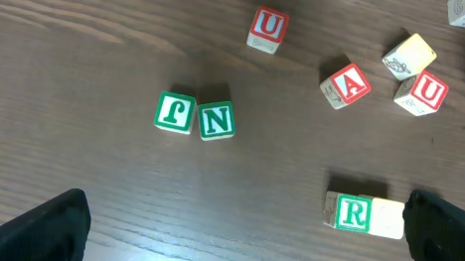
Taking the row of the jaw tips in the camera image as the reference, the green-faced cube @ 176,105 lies above it.
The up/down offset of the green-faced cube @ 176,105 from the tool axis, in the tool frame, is 0.057 m down.
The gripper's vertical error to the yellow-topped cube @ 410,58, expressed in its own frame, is 0.030 m down.
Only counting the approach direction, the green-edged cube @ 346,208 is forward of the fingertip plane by 0.130 m.
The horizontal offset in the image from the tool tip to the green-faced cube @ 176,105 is 0.056 m left.
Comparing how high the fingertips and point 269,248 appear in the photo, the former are higher.
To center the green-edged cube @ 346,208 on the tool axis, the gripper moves 0.087 m right and 0.133 m down.
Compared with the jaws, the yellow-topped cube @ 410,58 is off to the right.
